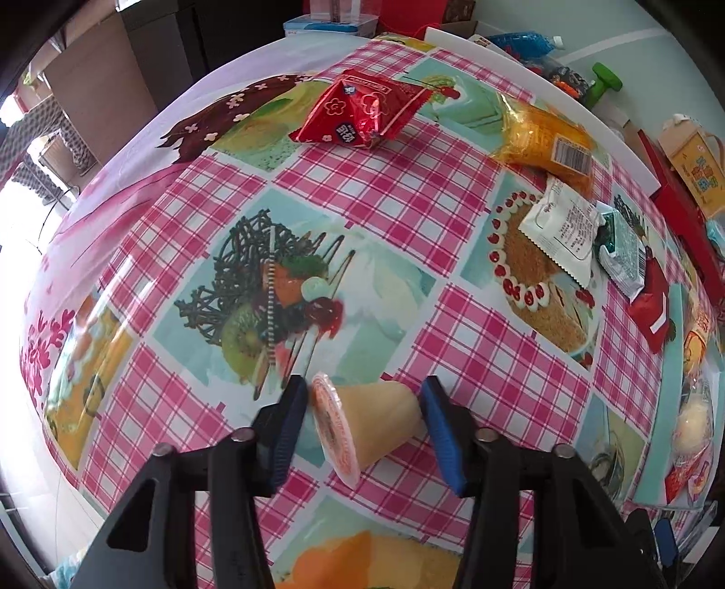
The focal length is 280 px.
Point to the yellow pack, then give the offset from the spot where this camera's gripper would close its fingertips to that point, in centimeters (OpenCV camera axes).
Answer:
(545, 140), offset (13.8, -16.2, 1.4)

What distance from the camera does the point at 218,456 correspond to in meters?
0.06

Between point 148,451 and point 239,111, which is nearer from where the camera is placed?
point 148,451

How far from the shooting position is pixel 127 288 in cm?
12.7

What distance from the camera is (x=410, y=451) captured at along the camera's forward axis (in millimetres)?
119

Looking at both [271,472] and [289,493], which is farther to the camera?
[289,493]

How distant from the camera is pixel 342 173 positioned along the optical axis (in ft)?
0.53

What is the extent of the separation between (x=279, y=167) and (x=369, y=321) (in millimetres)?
118

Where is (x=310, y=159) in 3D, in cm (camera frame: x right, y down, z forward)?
(-3.4, -10.2, 16.4)

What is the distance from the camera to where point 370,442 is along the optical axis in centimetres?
9.3

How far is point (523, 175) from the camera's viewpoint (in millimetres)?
178

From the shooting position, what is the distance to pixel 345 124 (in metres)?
0.15

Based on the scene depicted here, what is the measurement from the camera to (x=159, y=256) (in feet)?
0.45

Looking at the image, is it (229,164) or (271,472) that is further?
(229,164)

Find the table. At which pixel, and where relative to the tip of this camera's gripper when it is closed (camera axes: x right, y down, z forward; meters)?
(407, 190), offset (0.029, -0.109, 0.028)

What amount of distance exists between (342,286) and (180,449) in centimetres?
12.3

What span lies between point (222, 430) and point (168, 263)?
100 millimetres

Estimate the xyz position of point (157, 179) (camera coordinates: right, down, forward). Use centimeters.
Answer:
(-15.5, -10.1, 15.2)

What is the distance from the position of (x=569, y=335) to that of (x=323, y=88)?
27.1cm

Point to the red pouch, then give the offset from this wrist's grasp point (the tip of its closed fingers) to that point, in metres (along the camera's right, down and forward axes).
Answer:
(362, 111), offset (0.001, -0.150, 0.000)
